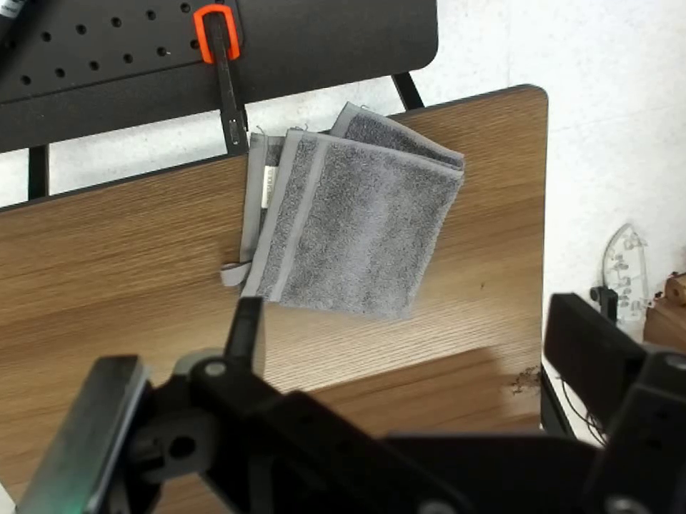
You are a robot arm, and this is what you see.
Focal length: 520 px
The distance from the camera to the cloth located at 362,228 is 18.3 in.
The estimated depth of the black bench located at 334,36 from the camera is 16.3 in.
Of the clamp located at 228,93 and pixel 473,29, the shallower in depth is the clamp located at 228,93.
